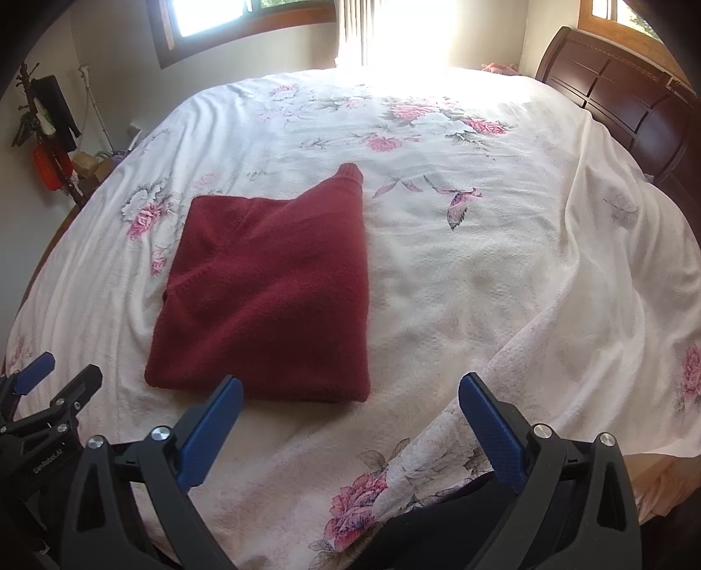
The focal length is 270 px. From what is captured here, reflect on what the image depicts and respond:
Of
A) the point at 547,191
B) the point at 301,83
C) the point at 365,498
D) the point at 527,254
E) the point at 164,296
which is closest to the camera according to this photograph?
the point at 365,498

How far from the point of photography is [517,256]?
308 millimetres

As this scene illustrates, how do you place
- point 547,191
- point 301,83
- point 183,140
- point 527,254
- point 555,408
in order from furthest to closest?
1. point 301,83
2. point 183,140
3. point 547,191
4. point 527,254
5. point 555,408

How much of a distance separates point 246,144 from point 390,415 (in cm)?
71.3

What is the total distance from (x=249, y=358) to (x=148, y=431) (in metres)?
0.18

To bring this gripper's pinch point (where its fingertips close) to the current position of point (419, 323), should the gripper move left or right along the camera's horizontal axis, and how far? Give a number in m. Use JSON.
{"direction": "right", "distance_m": 0.069}

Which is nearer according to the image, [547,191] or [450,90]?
[547,191]

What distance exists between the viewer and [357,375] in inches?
8.62

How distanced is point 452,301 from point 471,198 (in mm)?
208

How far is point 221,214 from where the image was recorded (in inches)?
12.52

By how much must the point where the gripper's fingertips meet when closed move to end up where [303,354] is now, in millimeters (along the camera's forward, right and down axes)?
(97, -43, 12)

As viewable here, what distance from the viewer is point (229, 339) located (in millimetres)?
230

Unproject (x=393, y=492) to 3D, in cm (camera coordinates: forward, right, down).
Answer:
(17.2, 3.3, 15.6)

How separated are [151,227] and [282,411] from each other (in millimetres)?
464

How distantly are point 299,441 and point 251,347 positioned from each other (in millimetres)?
99

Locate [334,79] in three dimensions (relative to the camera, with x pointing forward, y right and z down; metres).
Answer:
(0.877, -0.077, -0.954)

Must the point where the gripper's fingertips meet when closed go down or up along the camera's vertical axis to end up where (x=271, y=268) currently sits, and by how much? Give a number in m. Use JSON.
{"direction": "up", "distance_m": 0.067}

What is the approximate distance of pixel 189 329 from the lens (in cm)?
23.7

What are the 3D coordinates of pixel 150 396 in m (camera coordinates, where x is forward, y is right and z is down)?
(0.246, -0.249, 0.121)

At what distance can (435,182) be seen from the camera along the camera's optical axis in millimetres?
413

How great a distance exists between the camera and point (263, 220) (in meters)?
0.33

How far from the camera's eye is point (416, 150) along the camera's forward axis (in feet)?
1.59

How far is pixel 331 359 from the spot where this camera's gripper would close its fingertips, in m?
0.10

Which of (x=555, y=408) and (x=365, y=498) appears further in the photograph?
(x=555, y=408)

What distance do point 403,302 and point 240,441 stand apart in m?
0.23

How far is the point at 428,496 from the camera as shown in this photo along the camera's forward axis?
0.581 feet
